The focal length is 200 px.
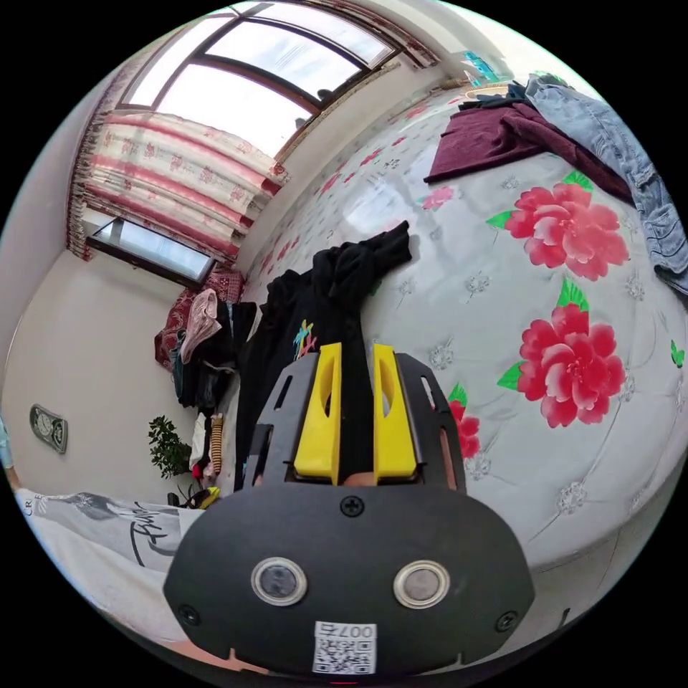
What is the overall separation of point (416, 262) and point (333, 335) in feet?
0.673

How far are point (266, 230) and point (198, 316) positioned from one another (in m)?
1.291

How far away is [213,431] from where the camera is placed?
0.894m

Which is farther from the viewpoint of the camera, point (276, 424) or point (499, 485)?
point (499, 485)

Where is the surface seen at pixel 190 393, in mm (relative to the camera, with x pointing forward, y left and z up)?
(981, 927, -252)

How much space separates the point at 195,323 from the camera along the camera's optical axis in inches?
28.73

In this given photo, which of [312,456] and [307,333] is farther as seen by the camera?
[307,333]

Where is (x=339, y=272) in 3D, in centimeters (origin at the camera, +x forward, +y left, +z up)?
(40.3, 1.3, 16.6)

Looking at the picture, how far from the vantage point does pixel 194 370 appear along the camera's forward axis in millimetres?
915

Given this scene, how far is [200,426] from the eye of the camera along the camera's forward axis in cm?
87.7

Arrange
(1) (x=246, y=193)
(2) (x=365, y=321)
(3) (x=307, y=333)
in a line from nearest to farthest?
(2) (x=365, y=321) < (3) (x=307, y=333) < (1) (x=246, y=193)

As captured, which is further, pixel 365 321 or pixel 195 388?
pixel 195 388

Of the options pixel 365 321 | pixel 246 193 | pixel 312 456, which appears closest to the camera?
pixel 312 456

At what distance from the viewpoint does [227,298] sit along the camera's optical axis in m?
1.700

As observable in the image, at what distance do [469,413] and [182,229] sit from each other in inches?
91.06

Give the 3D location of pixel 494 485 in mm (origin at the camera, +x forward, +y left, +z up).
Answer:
(145, -155, -139)

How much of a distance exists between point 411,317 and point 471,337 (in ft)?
0.339

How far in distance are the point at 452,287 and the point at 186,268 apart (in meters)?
2.368

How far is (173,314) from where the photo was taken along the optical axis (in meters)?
1.385

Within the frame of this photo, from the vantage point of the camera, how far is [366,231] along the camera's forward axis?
0.493 metres

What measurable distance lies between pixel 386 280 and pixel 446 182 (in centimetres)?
29.9

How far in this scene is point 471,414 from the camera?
19.7cm

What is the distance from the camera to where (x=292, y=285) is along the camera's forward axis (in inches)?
25.46
